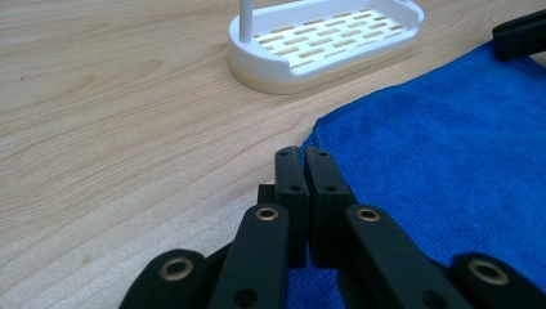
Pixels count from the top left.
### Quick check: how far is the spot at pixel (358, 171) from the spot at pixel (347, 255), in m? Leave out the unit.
0.077

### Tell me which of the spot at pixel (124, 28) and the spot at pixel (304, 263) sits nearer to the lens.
spot at pixel (304, 263)

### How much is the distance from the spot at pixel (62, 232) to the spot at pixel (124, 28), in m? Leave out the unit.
0.163

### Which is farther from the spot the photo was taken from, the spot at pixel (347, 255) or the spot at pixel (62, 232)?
spot at pixel (62, 232)

